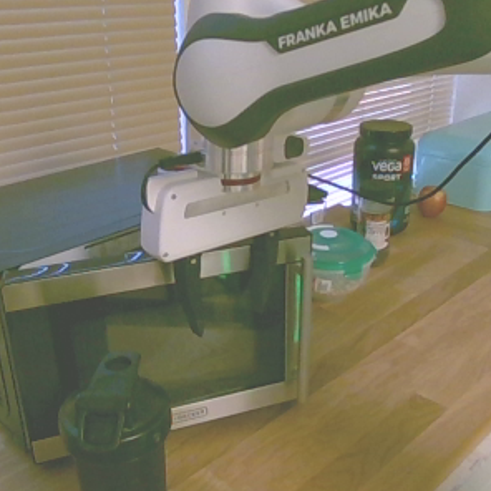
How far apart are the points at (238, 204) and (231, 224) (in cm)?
2.1
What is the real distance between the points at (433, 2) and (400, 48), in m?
0.03
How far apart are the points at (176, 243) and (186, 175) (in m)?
0.07
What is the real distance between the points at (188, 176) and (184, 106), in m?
0.12
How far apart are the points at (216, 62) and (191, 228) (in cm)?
19.7
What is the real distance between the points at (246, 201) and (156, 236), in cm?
10.7
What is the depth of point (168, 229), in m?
0.61
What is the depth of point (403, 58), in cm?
40.6
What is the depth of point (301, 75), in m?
0.45
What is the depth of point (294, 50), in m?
0.44
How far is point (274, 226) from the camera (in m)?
0.71
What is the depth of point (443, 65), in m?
0.40
